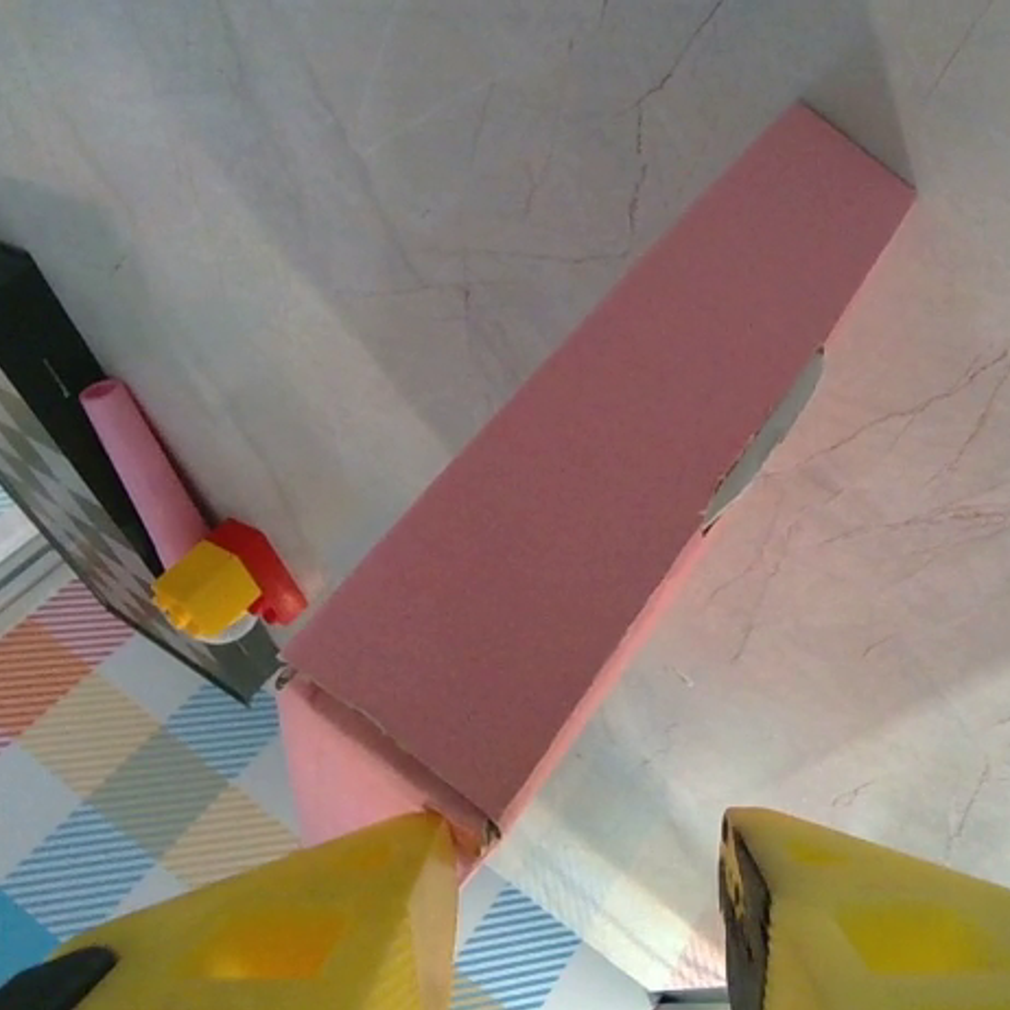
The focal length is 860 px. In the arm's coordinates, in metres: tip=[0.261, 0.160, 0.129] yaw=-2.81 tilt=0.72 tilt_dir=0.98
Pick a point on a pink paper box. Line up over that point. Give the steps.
Pink paper box: pixel (457, 661)
Spot straight below the gripper: (961, 298)
Error right in the picture ≈ -0.019 m
Error up in the picture ≈ 0.014 m, ignoring height (the point only appears below the landing spot because of the viewpoint)
Picture right, in the arm's axes = (cos(yaw), sin(yaw)) = (cos(-2.81), sin(-2.81)) = (-0.946, -0.326)
Picture up, in the arm's axes = (-sin(yaw), cos(yaw)) = (0.326, -0.946)
Move = error right * picture right + error up * picture up = -0.019 * (-0.946, -0.326) + 0.014 * (0.326, -0.946) = (0.023, -0.007) m
New position = tip + move = (0.261, 0.160) + (0.023, -0.007) = (0.284, 0.153) m
Length of the move = sqrt(0.023^2 + (-0.007)^2) = 0.024 m
Already lined up (within 0.02 m)? 0.024 >= 0.02, so no
